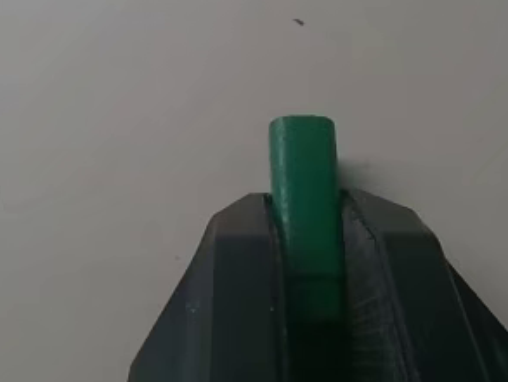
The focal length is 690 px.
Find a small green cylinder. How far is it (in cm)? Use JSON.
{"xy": [300, 139], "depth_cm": 9.5}
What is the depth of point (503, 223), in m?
0.105
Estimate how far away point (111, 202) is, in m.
0.109
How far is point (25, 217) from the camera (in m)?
0.108
